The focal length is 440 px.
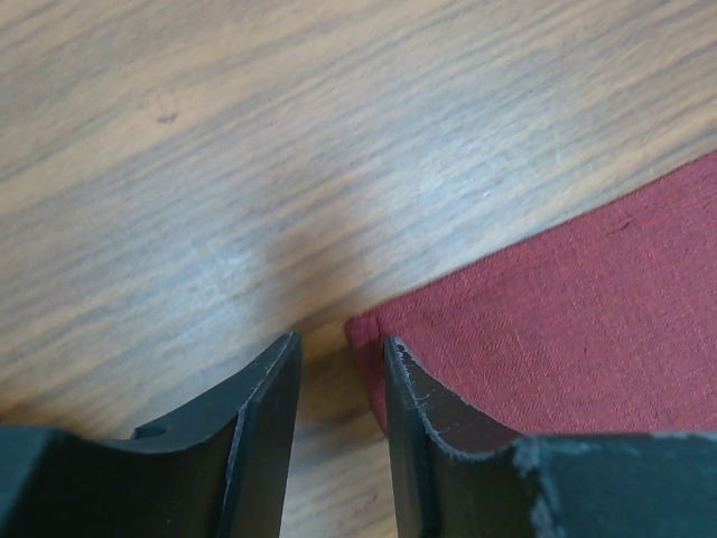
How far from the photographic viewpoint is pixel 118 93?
0.140 m

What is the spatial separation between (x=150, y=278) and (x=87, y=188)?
1.39 inches

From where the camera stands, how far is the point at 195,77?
141mm

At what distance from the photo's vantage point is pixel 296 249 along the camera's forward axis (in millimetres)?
149

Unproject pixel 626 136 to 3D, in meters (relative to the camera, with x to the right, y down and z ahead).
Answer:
(0.093, -0.049, 0.154)

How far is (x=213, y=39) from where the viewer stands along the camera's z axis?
141 millimetres

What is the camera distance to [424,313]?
15.5cm

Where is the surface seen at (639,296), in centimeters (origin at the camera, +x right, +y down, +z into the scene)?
(10.1, 0.9, 16.0)

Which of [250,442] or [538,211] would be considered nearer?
[250,442]

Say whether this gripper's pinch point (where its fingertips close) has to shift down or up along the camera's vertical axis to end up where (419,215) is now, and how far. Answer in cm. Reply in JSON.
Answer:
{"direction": "up", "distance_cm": 4.4}

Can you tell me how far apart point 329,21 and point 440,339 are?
0.373 feet

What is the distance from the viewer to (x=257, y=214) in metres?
0.147

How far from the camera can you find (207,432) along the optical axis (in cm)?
7.1

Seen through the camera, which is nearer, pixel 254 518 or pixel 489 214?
pixel 254 518

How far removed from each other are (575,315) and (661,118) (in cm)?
7.7

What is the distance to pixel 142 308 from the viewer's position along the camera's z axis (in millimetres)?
147

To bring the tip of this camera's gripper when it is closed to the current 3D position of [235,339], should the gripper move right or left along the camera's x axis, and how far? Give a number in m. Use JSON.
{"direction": "left", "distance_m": 0.037}

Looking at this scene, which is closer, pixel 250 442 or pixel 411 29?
pixel 250 442

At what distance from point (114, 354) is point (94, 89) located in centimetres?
8.8

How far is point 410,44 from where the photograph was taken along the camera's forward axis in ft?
0.476

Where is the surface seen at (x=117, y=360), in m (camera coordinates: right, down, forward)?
(-0.085, 0.030, 0.148)

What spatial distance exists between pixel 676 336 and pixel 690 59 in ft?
0.328

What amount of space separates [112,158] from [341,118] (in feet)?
0.250

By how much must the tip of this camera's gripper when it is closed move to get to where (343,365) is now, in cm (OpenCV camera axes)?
(0.0, 0.9, 0.6)

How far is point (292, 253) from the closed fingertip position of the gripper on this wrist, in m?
0.035
